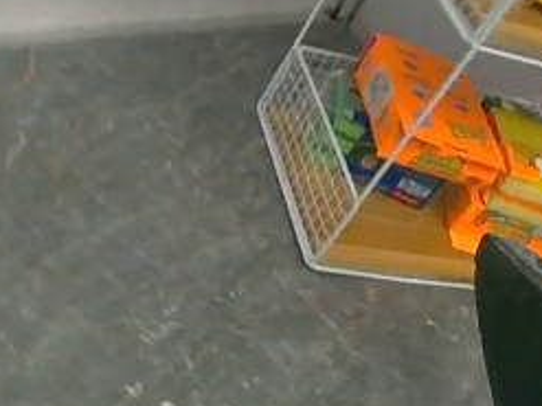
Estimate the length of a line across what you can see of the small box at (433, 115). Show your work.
Actual size ≈ 13.1 cm
Opposite edges: (357, 84), (497, 142)
Size in the image = √((497 − 357)² + (142 − 84)²) = 152 px
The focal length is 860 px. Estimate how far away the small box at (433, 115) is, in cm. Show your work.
Depth = focal length × actual size / size in the image = 860 × 13.1 / 152 = 74.1 cm
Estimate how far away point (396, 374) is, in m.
0.666
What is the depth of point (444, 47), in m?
1.033
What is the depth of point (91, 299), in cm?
59.3
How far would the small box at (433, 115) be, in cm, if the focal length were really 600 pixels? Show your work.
Depth = focal length × actual size / size in the image = 600 × 13.1 / 152 = 51.7 cm
